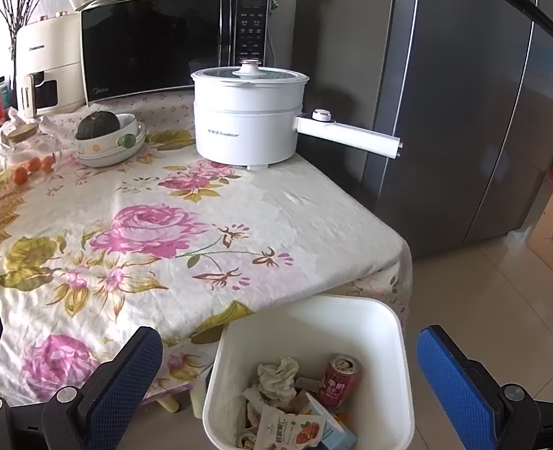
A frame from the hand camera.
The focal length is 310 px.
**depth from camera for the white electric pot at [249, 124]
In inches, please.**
Roughly 20.7in from the viewpoint.

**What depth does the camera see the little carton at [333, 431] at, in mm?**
Somewhere near 370mm.

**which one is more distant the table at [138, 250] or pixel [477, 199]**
I think pixel [477, 199].

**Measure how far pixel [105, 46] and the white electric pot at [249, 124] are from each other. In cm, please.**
It's about 41.8cm.

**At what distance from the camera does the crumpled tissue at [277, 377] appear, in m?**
Roughly 0.468m from the viewpoint.

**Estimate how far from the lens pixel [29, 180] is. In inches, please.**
I'd estimate 21.1in.

